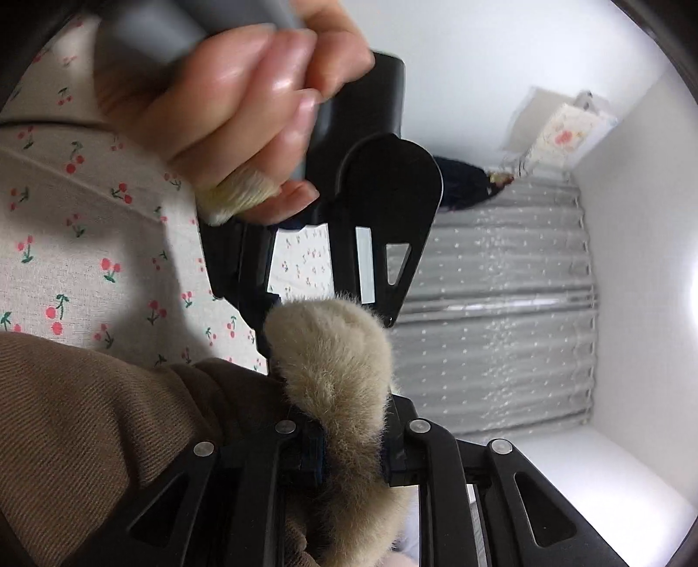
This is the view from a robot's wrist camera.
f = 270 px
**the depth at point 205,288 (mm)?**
I'd estimate 126 mm.

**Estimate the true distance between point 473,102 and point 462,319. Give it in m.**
Estimated: 1.62 m.

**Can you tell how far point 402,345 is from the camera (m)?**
I'd estimate 2.16 m.

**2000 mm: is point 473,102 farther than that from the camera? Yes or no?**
no

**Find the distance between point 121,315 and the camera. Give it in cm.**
Roughly 8 cm from the viewpoint.

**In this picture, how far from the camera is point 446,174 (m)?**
Roughly 1.74 m from the viewpoint.

